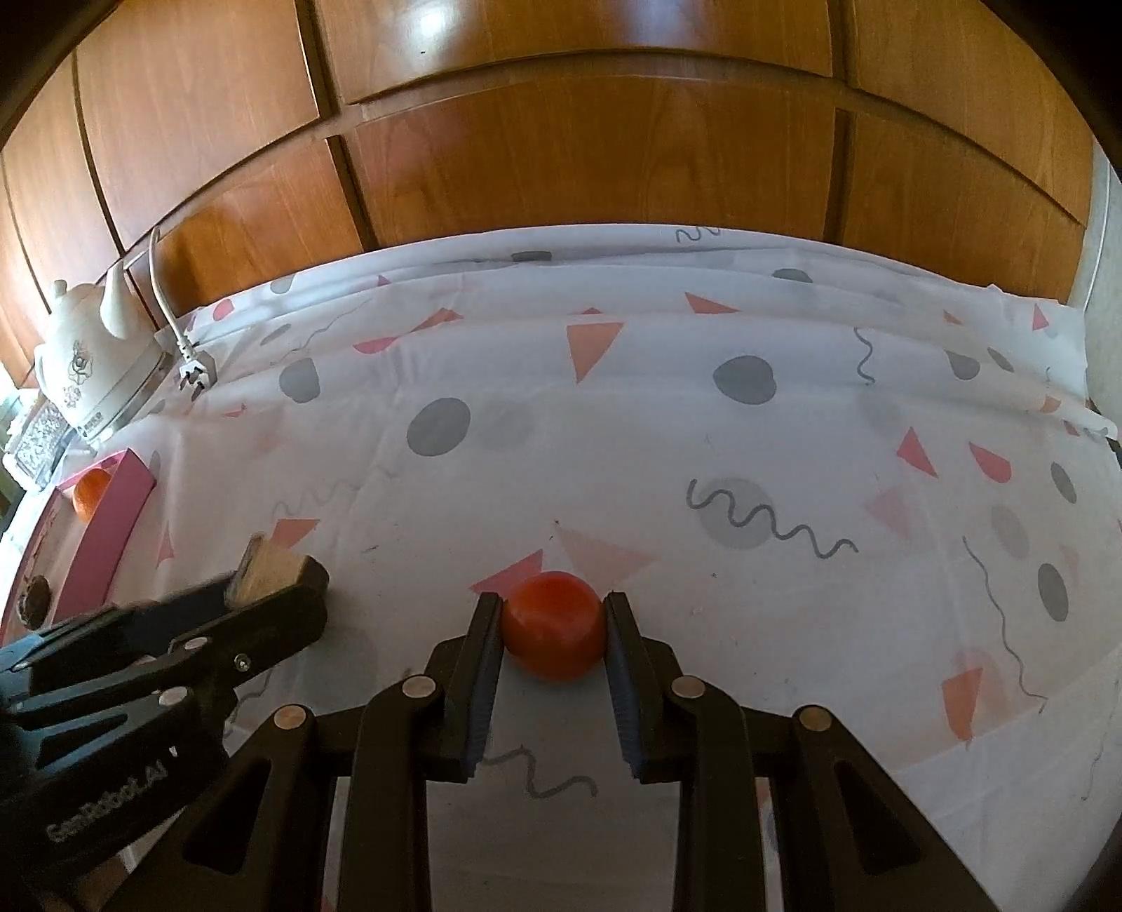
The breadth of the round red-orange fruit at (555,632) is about 2.8 centimetres.
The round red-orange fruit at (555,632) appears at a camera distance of 10.5 centimetres.
